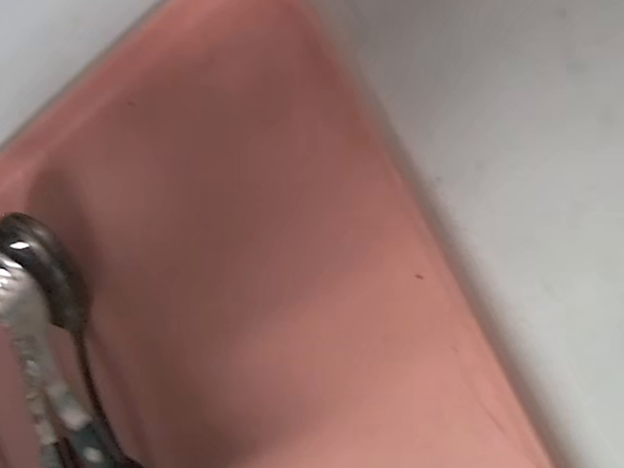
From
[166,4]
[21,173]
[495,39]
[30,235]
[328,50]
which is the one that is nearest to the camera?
[495,39]

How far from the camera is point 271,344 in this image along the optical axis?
263 millimetres

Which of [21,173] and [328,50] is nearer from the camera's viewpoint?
[328,50]

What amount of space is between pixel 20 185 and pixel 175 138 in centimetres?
9.3

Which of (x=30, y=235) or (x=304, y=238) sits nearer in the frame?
(x=304, y=238)

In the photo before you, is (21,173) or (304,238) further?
(21,173)

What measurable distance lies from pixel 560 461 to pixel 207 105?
0.598 feet

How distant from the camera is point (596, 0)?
0.199 m

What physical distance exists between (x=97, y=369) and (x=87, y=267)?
43 mm

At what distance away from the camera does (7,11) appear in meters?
0.317

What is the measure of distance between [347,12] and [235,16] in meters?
0.049

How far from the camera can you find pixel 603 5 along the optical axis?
0.198 metres

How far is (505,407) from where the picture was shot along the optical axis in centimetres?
22.2

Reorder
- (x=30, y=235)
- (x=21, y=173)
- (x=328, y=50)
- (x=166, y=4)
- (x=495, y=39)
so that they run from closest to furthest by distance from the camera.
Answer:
1. (x=495, y=39)
2. (x=328, y=50)
3. (x=166, y=4)
4. (x=30, y=235)
5. (x=21, y=173)

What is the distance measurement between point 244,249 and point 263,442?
0.238 feet

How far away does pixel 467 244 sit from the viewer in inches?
8.87

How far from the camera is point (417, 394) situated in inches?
9.35

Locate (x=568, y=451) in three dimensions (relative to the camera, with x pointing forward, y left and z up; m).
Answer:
(0.217, -0.086, -0.067)

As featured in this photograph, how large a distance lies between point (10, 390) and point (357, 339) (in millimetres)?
186

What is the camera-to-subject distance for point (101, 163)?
0.294m

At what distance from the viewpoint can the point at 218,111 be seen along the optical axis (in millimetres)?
265

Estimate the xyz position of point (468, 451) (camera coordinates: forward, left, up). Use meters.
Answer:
(0.231, -0.056, -0.070)

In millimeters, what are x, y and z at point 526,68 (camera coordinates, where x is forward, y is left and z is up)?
(211, -74, 53)
